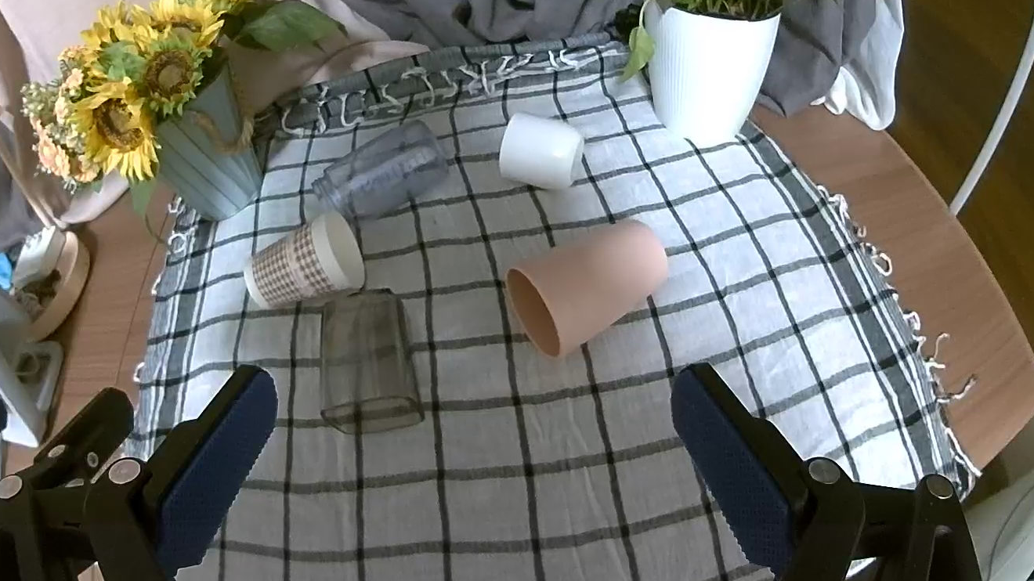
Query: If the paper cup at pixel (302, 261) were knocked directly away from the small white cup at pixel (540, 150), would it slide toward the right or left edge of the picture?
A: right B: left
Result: B
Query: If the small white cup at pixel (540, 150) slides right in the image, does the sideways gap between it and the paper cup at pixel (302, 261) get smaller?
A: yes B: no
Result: B
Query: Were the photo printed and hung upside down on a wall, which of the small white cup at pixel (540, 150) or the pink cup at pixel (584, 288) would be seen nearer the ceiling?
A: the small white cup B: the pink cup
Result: B
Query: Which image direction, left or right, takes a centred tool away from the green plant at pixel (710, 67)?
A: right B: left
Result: B
